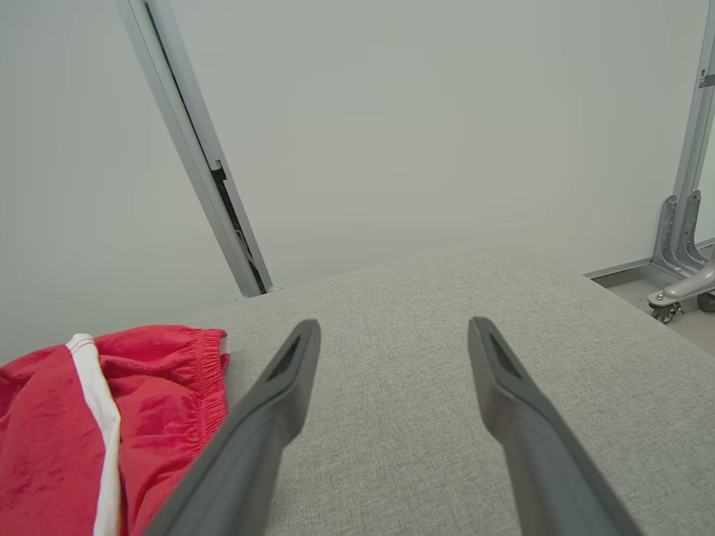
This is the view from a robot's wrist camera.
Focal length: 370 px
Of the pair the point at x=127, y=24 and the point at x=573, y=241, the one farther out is the point at x=573, y=241.
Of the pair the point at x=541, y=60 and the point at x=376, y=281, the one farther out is the point at x=541, y=60.
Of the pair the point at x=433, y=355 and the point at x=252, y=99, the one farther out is the point at x=252, y=99.
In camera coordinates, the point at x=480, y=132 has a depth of 711 mm.
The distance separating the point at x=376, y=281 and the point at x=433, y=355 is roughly 164 mm.
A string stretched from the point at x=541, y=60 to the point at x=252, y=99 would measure 540 mm.
